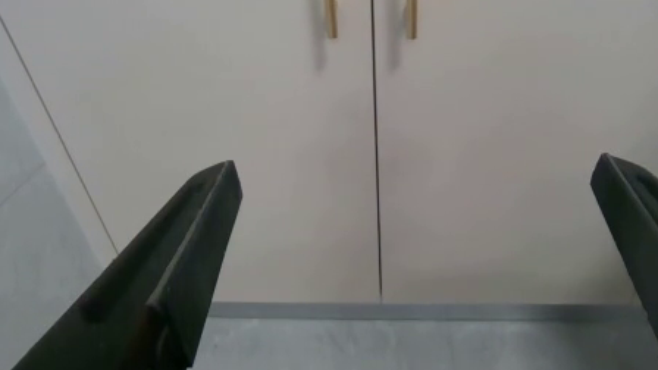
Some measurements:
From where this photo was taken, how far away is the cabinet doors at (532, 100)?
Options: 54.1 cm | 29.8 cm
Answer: 54.1 cm
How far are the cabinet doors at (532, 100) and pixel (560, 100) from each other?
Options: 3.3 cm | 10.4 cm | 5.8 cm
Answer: 3.3 cm
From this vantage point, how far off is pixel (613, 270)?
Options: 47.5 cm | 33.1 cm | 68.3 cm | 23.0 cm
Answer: 68.3 cm
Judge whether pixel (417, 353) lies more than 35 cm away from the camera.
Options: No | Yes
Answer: Yes
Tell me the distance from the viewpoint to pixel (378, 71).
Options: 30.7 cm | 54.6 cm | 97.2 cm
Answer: 54.6 cm
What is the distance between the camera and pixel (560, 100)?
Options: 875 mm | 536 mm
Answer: 536 mm
